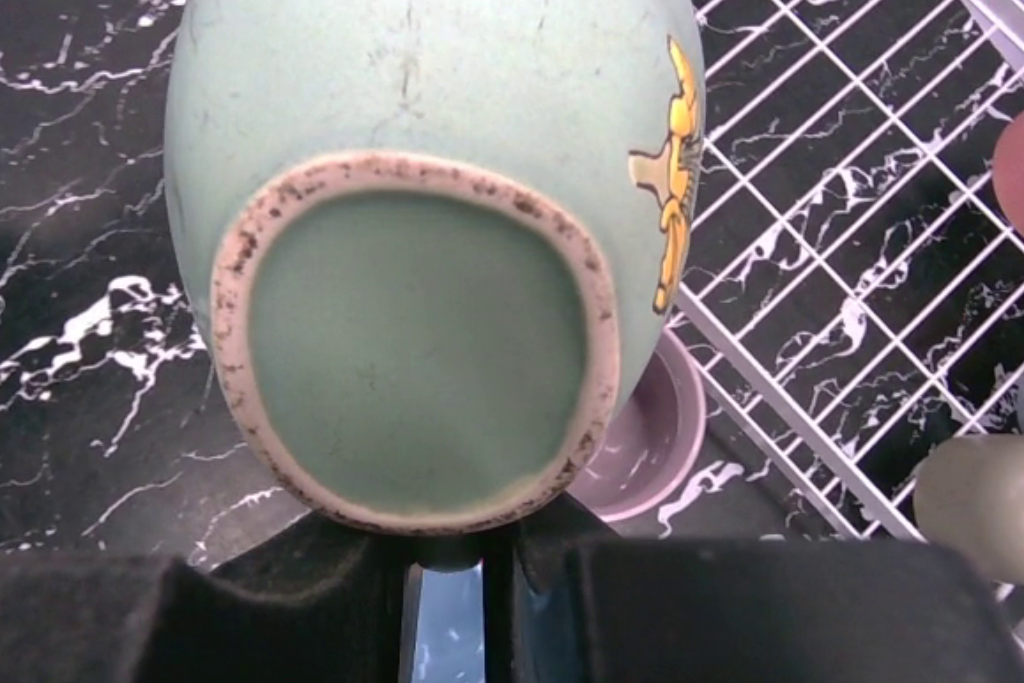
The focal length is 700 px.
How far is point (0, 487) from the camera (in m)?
0.34
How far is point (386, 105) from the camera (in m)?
0.07
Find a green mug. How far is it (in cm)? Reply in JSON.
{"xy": [434, 130], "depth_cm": 6.4}
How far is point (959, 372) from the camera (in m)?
0.38
